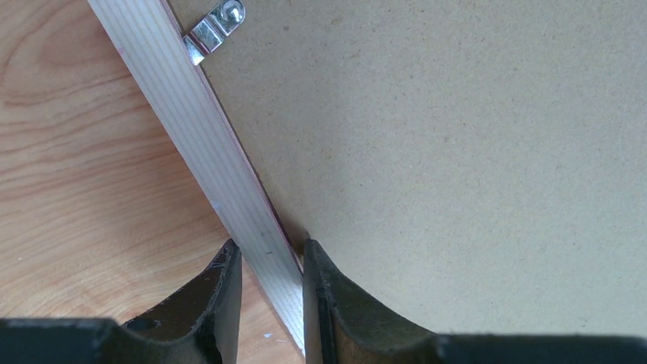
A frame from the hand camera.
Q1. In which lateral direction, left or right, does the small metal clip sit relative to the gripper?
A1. Left.

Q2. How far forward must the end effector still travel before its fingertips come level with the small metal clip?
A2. 1.1 in.

